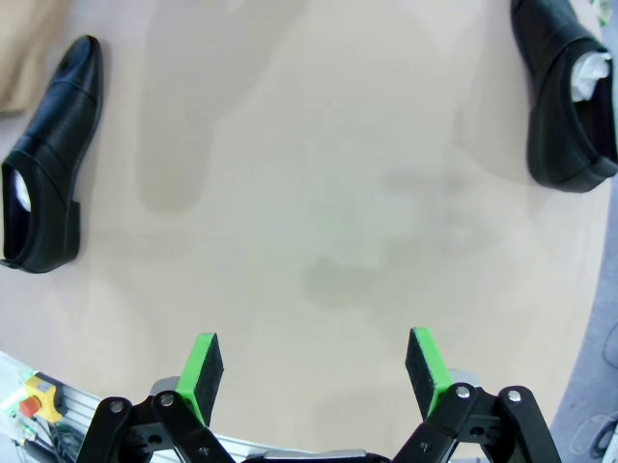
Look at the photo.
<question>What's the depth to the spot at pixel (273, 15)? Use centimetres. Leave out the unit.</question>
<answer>30.7</answer>
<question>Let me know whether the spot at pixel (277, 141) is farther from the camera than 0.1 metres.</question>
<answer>Yes</answer>
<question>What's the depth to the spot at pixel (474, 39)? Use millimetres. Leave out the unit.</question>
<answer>290</answer>
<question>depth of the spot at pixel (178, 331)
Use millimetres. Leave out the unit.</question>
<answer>353</answer>
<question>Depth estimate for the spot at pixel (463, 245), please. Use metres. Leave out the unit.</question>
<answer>0.315</answer>
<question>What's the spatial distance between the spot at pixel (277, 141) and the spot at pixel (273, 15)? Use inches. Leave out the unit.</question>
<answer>5.3</answer>
